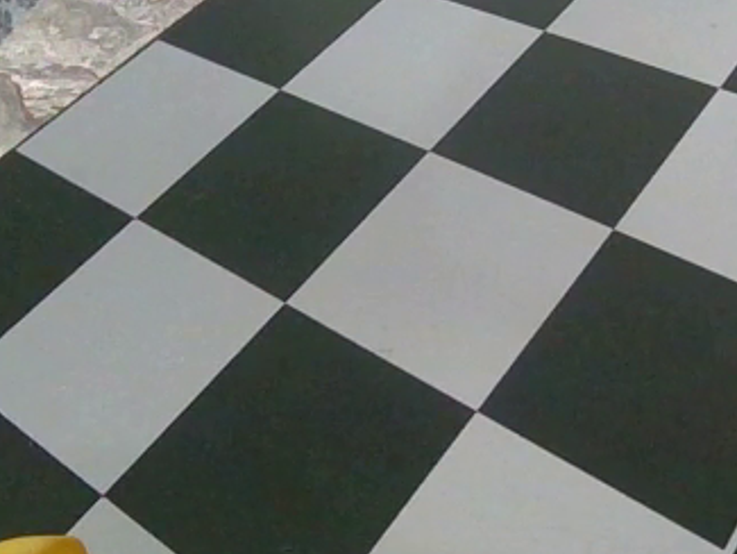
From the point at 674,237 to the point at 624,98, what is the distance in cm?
3.5

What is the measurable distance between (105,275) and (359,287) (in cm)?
4.7

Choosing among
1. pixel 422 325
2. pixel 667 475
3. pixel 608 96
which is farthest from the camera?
pixel 608 96

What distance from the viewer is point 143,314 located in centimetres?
15.9

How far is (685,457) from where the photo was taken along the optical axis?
118mm

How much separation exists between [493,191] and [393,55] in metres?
0.047

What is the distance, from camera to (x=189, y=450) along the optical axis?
0.459ft

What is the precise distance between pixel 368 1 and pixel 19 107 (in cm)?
12.8

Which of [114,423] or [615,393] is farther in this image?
[114,423]

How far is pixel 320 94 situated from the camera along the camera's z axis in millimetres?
185

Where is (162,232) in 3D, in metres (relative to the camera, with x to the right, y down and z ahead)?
(-0.037, -0.008, 0.171)

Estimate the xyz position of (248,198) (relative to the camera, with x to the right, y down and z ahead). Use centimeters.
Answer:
(-2.2, -1.5, 17.0)

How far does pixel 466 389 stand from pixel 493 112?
0.199 feet

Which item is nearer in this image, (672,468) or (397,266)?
(672,468)

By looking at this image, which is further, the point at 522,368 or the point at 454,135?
the point at 454,135

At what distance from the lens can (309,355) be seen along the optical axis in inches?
5.71

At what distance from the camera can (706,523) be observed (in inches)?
4.39

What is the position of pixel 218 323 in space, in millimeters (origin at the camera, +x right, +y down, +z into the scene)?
(-24, 8, 154)

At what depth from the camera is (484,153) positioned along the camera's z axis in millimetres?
163

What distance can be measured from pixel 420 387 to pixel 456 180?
0.140ft

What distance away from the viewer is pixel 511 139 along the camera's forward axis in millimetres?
163

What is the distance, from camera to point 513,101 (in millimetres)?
170

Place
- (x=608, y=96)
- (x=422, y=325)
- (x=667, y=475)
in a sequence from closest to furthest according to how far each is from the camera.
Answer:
(x=667, y=475) < (x=422, y=325) < (x=608, y=96)
